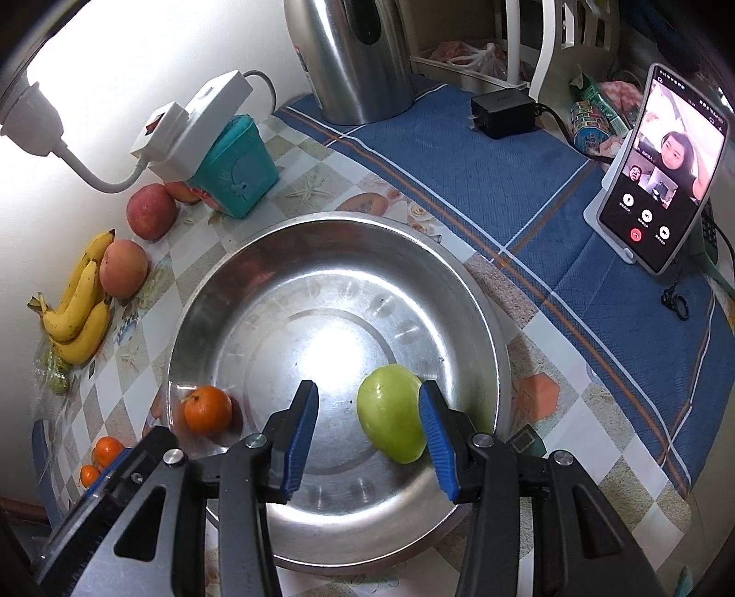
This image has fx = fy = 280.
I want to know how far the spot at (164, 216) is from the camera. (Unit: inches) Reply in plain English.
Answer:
11.0 inches, roughly.
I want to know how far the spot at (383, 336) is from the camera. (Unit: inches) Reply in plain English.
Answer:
7.3 inches, roughly.
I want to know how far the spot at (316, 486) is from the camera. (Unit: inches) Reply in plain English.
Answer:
6.2 inches, roughly.
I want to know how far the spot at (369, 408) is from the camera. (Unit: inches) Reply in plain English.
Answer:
5.4 inches, roughly.
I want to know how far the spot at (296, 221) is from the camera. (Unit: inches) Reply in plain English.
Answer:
7.6 inches, roughly.
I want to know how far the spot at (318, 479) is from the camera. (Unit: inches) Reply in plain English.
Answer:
6.3 inches, roughly.
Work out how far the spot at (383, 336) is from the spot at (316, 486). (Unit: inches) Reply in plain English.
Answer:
About 4.4 inches.
